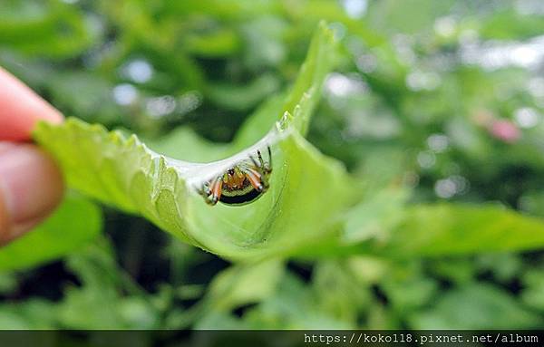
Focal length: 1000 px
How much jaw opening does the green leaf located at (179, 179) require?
~49 millimeters
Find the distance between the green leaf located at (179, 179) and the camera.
~160 millimeters
